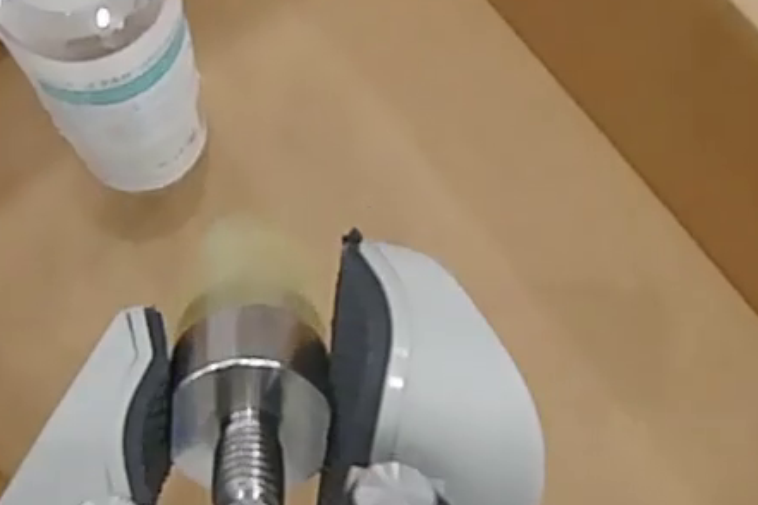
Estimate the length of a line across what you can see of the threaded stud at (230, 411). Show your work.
Physical span ≈ 2.2 cm
Endpoints: (171, 411), (329, 411)
Apparent span = 329 − 171 = 158 px
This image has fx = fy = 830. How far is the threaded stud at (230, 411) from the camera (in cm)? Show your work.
Distance from the camera = focal length × physical span ÷ apparent span = 830 × 2.2 ÷ 158 = 11.6 cm
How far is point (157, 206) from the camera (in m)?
0.244
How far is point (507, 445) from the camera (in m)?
0.101
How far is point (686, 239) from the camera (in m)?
0.239
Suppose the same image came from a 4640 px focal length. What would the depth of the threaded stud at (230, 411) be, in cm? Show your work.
Distance from the camera = focal length × physical span ÷ apparent span = 4640 × 2.2 ÷ 158 = 64.6 cm
